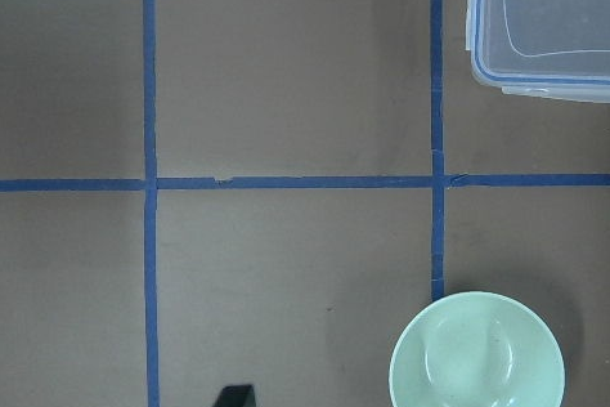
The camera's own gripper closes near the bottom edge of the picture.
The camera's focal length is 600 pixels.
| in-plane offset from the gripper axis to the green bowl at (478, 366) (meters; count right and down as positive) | [0.06, 0.14] |
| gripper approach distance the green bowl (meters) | 0.33 |
